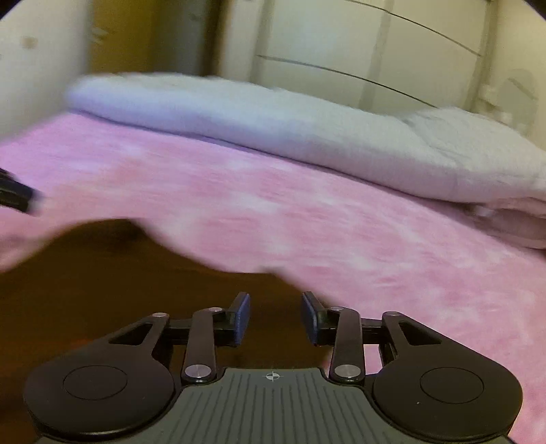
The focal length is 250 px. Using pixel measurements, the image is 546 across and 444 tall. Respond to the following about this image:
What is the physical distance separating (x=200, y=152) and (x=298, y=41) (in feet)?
4.847

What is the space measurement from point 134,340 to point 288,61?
1903 mm

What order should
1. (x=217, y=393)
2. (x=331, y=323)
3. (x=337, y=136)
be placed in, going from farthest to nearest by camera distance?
1. (x=337, y=136)
2. (x=331, y=323)
3. (x=217, y=393)

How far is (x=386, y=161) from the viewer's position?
1.553 ft

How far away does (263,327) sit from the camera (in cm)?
23.1

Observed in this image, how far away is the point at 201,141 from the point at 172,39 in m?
2.805

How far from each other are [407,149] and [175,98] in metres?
0.590

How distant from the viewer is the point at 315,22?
126.2cm

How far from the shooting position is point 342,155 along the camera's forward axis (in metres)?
0.494

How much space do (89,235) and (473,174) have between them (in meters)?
0.697

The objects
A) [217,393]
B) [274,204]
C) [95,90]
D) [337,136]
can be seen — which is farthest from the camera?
[95,90]

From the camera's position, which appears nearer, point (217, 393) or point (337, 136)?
point (217, 393)

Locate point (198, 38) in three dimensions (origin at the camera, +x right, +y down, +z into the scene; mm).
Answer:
(-882, -2230, 2121)

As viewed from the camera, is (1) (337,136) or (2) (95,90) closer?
(1) (337,136)

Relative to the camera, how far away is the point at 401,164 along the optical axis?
0.466m

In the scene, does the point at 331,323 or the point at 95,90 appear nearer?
the point at 331,323

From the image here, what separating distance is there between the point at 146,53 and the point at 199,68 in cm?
95.1

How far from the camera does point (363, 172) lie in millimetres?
499

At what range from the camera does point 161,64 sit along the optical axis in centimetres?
217.5

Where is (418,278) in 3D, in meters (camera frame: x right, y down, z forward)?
(0.200, 0.061, 0.317)

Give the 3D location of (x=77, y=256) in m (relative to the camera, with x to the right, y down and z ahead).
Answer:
(-0.239, 0.025, 0.236)

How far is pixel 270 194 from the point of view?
1.389 ft

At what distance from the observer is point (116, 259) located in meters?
0.254
